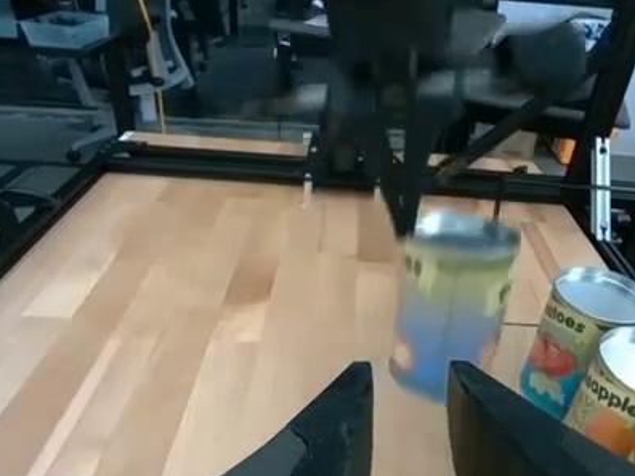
Question: left or right to line up w/ the blue-and-yellow label?
Answer: right

Question: how far till the fingertips are even with the blue-and-yellow label
Give it in inches. Just the number.
Answer: 7.0

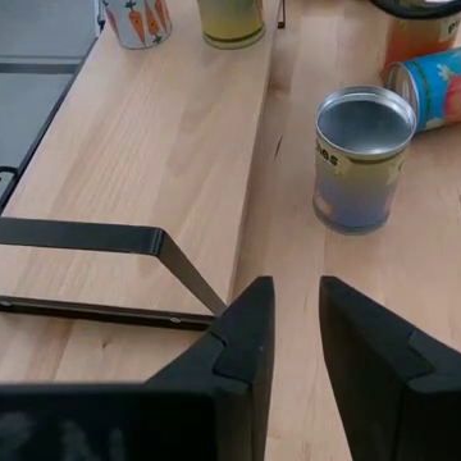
Question: left or right to line up w/ the upright silver-topped can?
Answer: right

Question: how far till the fingertips are even with the upright silver-topped can
Give it in inches. Just the number.
Answer: 6.8

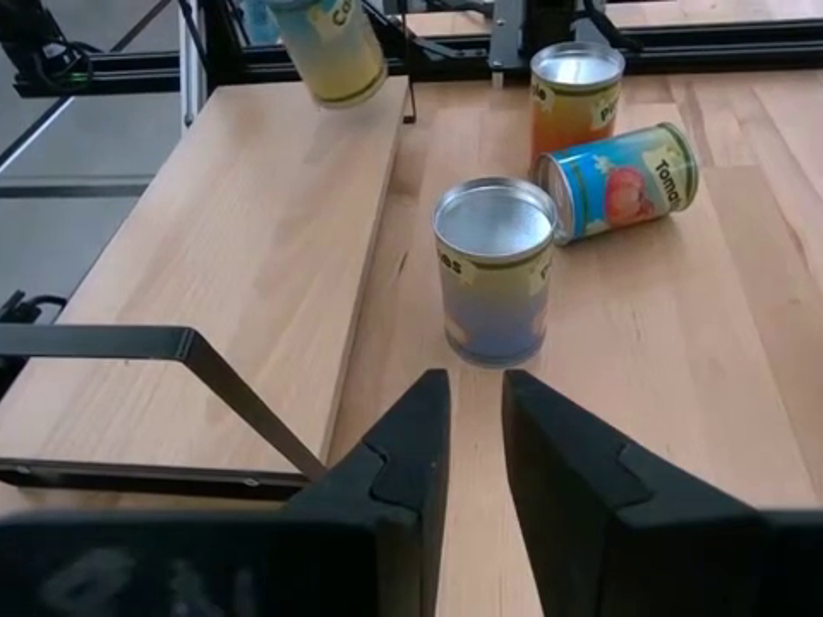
Question: left or right to line up w/ the blue-labelled can located at (619, 179)?
Answer: right

Question: how far till the fingertips are even with the blue-labelled can located at (619, 179)
Give it in inches. Just the number.
Answer: 11.5

